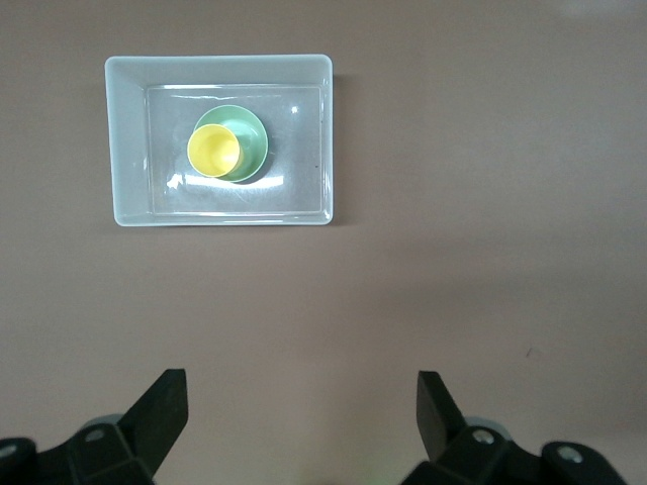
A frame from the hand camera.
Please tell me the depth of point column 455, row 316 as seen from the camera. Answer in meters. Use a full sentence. The estimated depth of point column 455, row 316 from the camera is 0.696 meters.
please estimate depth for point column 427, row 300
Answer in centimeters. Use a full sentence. The estimated depth of point column 427, row 300 from the camera is 69.2 centimeters.
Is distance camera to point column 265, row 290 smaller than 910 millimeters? yes
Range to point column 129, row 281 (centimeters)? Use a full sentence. Point column 129, row 281 sits 68.1 centimeters from the camera.
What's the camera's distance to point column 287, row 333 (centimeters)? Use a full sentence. Point column 287, row 333 sits 69.5 centimeters from the camera.
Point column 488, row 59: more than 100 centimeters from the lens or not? no
